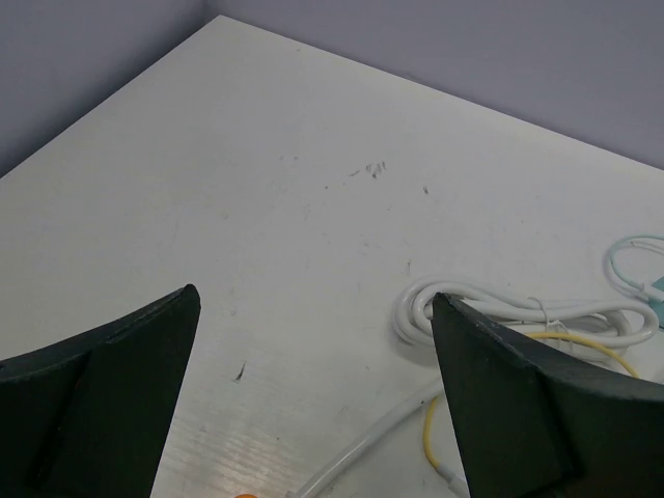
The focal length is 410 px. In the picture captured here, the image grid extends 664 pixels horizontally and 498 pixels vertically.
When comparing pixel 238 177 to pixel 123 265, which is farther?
pixel 238 177

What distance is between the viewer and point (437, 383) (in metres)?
0.26

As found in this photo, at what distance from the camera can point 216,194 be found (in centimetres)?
32.3

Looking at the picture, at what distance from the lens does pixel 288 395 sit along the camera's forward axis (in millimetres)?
237

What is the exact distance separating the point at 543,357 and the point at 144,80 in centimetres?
43.0

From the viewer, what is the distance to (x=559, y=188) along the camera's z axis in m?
0.41

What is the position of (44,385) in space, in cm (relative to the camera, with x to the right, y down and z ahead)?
(-5.0, 2.4, 7.1)

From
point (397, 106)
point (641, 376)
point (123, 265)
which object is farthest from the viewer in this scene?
point (397, 106)

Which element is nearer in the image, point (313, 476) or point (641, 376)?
point (313, 476)

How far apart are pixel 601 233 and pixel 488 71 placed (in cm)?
20.8

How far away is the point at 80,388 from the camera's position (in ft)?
0.26

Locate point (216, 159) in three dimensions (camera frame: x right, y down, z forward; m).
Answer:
(-0.098, -0.079, 0.347)

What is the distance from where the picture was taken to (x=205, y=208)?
312mm

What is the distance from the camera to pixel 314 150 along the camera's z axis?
377 mm

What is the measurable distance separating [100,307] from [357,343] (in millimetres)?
163

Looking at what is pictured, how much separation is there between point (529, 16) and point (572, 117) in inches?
4.84

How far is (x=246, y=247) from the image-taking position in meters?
0.30
